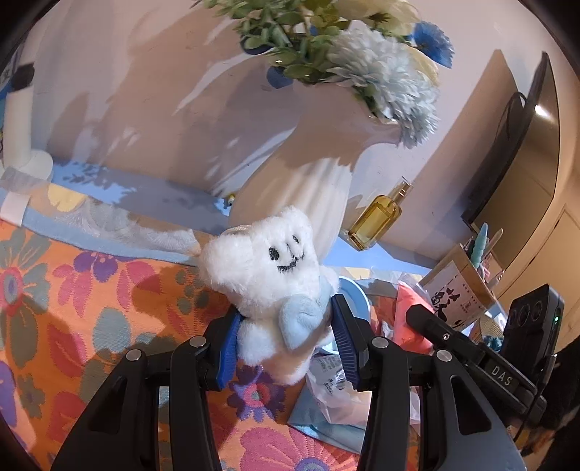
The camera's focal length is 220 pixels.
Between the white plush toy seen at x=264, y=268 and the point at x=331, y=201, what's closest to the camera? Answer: the white plush toy seen at x=264, y=268
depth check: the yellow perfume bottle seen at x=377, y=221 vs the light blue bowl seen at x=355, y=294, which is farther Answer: the yellow perfume bottle
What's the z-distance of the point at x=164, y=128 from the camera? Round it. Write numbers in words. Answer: twenty-one centimetres
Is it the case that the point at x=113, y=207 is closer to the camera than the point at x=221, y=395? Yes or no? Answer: no
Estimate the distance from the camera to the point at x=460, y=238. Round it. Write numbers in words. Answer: fifty-six centimetres
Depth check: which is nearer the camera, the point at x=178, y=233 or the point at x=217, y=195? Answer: the point at x=178, y=233
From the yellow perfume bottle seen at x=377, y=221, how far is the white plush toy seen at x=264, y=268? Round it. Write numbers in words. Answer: twenty-nine centimetres
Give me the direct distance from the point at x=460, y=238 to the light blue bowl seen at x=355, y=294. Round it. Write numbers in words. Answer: sixty-two centimetres
